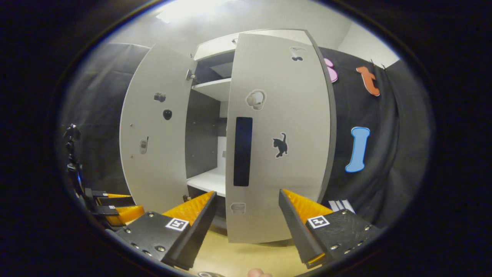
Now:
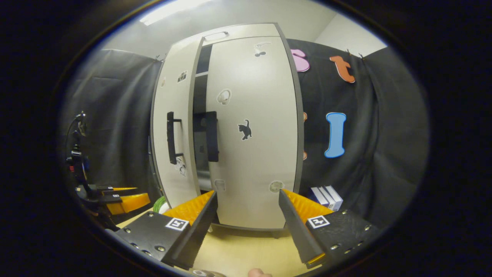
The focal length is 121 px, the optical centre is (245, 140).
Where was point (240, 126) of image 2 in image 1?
[275, 140]
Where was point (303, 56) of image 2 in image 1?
[331, 66]
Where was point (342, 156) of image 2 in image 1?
[361, 171]
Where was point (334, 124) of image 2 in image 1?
[358, 139]
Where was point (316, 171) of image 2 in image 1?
[336, 184]
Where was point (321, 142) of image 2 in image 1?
[344, 156]
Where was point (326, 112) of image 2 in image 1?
[351, 126]
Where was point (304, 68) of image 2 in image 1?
[333, 78]
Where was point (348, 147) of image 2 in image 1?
[367, 163]
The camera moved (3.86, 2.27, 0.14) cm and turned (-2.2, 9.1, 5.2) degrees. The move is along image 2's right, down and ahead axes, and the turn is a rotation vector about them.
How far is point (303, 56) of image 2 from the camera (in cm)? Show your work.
Same point in image 1: (331, 66)
Lens distortion: too large to triangulate
Depth by eye ≈ 57.0 cm
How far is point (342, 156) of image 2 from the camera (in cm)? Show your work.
Same point in image 1: (361, 171)
Lens distortion: too large to triangulate
Depth by eye ≈ 59.3 cm
